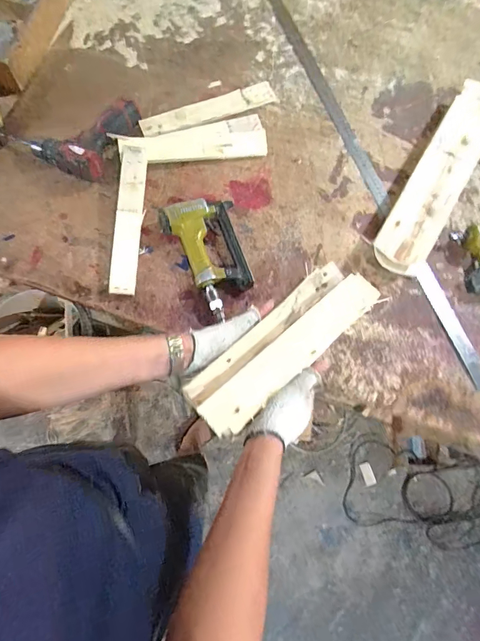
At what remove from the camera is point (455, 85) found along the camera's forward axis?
2.669ft

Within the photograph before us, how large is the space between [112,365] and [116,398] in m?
0.943

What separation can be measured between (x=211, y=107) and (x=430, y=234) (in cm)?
48.9

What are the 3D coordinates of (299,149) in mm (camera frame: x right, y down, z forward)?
(117, -341, 775)

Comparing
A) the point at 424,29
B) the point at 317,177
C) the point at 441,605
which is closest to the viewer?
the point at 317,177

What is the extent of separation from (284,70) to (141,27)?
337mm

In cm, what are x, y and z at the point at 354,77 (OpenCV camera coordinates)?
(24.0, -50.9, 82.3)

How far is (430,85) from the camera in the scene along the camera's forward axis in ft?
2.667

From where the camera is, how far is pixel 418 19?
2.801 ft

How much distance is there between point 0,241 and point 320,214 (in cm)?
60.8

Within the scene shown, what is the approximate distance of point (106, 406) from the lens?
1301mm

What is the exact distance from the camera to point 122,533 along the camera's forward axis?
15.09 inches

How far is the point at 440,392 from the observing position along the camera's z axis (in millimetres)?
645

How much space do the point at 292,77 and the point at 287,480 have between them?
114.6cm

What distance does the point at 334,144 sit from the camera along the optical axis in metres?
0.780

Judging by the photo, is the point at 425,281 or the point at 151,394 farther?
the point at 151,394

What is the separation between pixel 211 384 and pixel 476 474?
48.28 inches

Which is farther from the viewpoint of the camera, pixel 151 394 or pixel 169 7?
pixel 151 394

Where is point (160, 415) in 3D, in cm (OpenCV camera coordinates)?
(-28.2, 33.7, 130.5)

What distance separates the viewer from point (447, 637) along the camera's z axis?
111.3cm

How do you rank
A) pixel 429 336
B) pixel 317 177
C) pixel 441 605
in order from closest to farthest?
pixel 429 336 → pixel 317 177 → pixel 441 605

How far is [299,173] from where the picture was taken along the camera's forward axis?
0.755m

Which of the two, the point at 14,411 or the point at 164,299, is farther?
the point at 164,299
